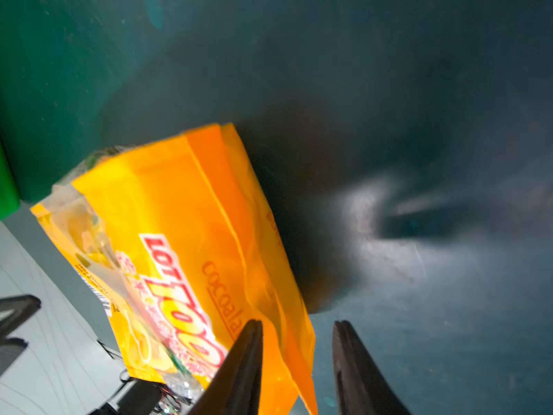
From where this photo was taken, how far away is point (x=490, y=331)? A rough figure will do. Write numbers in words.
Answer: Ten centimetres.
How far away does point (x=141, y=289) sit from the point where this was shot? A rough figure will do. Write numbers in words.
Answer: Eleven centimetres.
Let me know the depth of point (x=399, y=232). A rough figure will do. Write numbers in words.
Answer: Ten centimetres.
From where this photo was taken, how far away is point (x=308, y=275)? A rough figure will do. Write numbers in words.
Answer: Fifteen centimetres.
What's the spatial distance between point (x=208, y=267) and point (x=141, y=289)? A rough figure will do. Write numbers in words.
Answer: Five centimetres.
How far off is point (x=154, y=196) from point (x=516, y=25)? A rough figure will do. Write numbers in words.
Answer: Twelve centimetres.
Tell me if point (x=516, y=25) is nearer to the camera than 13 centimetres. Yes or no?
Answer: Yes.
